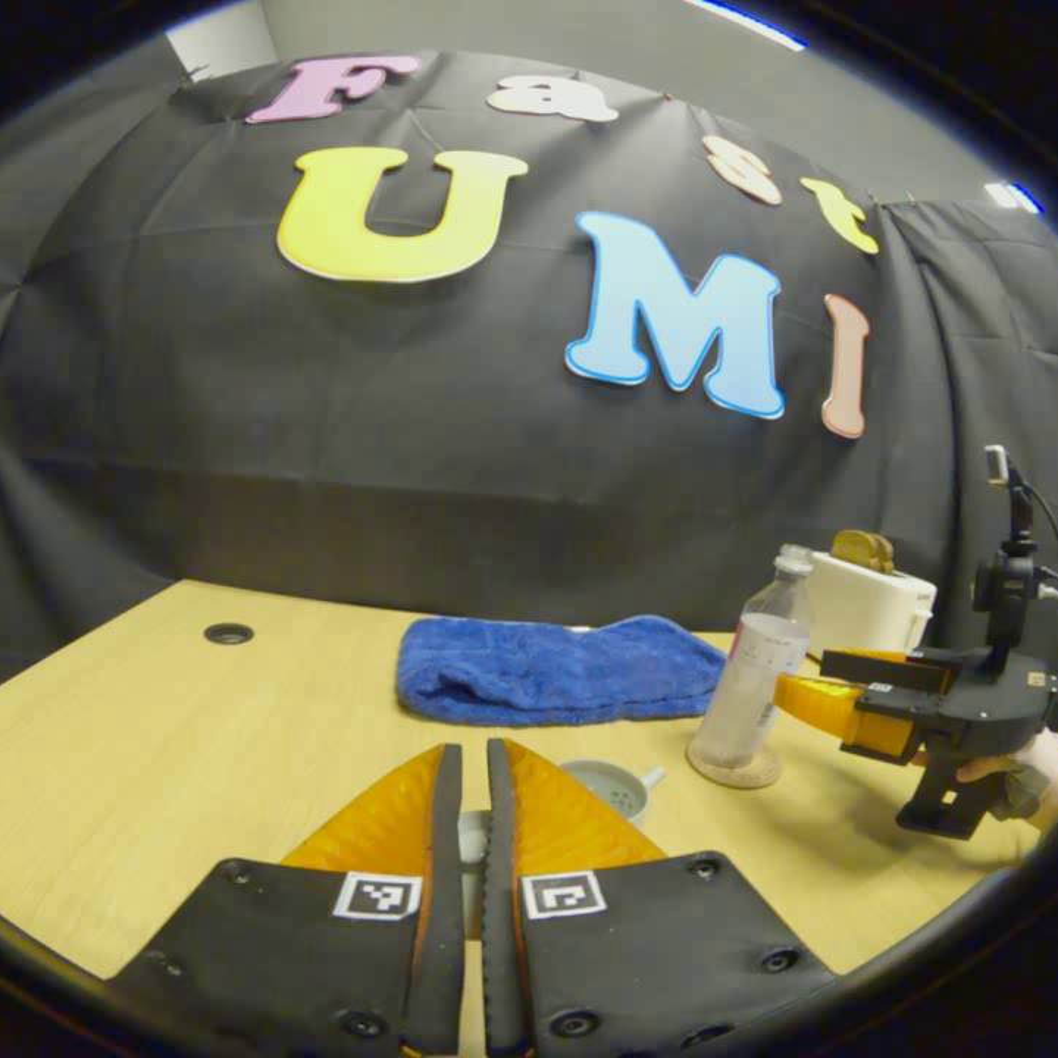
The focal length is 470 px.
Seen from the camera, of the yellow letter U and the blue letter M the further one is the blue letter M.
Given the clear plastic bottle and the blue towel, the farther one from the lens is the blue towel.
